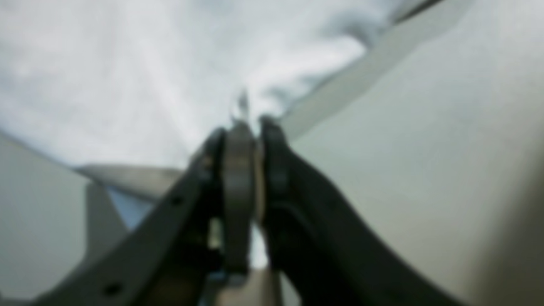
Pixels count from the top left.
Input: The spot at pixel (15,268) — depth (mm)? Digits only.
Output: 157
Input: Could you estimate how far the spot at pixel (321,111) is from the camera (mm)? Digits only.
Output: 119
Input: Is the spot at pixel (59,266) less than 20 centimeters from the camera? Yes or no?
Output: yes
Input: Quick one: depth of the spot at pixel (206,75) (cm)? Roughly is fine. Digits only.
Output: 12
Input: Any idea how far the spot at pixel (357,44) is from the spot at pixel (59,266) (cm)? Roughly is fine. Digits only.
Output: 16
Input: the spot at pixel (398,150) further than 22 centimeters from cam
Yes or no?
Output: no
